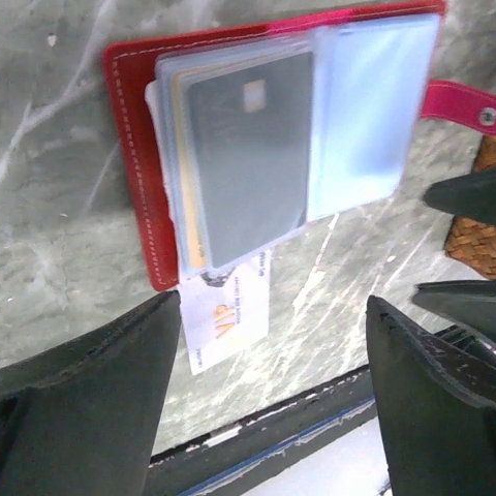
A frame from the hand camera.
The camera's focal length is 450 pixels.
**Would moving the gripper 2.7 cm in its pointing direction leave it still before the wallet located at (x=268, y=111)?**
Yes

**Determine whether the gripper is lined up with the wallet located at (x=268, y=111) to a tolerance of 5 cm.**
Yes

